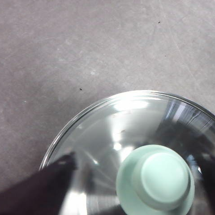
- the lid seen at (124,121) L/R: left
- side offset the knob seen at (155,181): right: 1 centimeter
